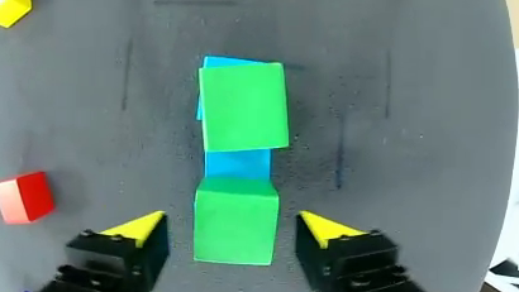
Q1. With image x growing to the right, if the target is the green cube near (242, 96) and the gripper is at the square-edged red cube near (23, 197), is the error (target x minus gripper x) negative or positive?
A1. positive

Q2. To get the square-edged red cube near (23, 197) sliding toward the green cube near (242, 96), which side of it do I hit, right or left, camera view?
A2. left

